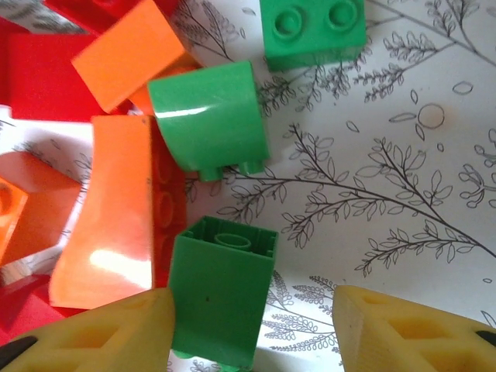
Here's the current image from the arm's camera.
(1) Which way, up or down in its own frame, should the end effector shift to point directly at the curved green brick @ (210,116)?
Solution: up
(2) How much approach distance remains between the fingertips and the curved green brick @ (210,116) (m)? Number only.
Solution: 0.022
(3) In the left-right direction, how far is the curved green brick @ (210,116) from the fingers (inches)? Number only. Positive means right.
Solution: -0.5
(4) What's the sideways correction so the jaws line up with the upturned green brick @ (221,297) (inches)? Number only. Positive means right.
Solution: -0.4
